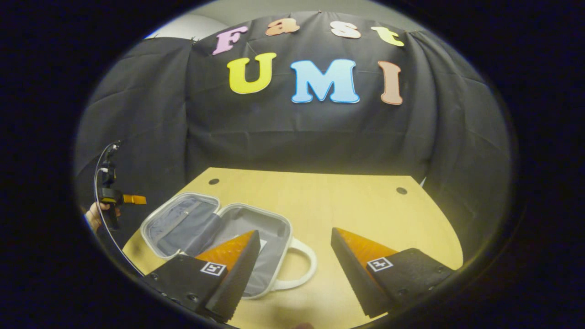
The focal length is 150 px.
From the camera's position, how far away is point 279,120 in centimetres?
70.7

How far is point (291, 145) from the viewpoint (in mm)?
754

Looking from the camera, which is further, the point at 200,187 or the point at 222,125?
the point at 222,125

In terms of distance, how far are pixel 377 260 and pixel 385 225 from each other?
0.367 m

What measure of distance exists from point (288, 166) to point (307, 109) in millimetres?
362

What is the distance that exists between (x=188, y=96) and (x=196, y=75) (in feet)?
0.605

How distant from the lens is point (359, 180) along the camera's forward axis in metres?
0.585

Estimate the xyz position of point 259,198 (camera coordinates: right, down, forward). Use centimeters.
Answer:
(-12.1, 12.0, 48.9)

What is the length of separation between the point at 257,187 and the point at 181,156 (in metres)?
0.740

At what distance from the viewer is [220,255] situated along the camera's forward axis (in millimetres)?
84

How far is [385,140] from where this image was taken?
0.639 m

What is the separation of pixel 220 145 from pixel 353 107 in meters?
0.797

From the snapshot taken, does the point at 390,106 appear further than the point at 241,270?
Yes

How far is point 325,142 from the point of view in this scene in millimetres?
712

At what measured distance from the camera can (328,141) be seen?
0.709m

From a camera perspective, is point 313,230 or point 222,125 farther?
point 222,125

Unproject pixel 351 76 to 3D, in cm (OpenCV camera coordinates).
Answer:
(28.2, -50.9, 53.3)

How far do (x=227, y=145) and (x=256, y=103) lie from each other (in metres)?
0.333

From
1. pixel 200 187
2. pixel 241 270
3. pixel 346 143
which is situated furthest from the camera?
pixel 346 143

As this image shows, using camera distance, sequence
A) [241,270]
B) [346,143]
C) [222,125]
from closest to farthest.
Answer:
[241,270] → [346,143] → [222,125]

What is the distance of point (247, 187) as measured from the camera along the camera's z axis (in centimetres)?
55.6

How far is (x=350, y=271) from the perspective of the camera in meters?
0.078

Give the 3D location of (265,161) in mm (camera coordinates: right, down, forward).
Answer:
(-165, -47, 821)
